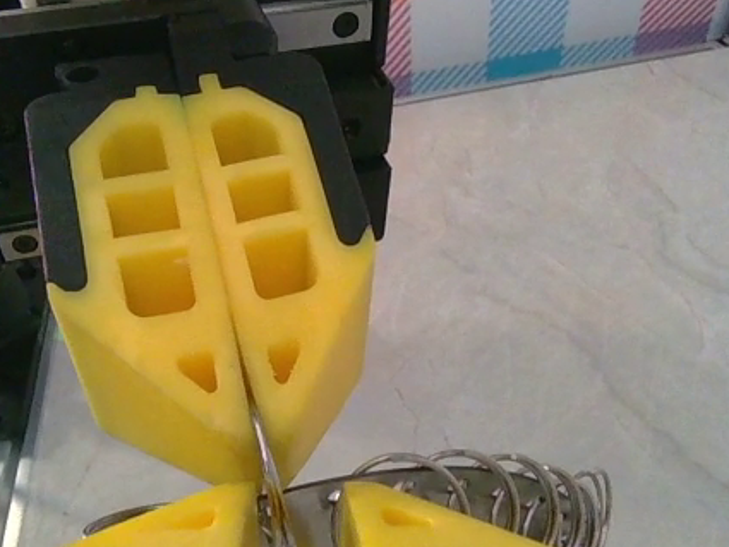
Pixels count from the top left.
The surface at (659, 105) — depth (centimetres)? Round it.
65cm
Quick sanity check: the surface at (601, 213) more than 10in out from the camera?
Yes
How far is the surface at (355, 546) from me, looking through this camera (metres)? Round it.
0.08m
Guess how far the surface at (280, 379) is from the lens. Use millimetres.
97mm
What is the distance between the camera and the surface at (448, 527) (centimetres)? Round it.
8cm
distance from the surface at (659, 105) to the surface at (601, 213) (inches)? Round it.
7in
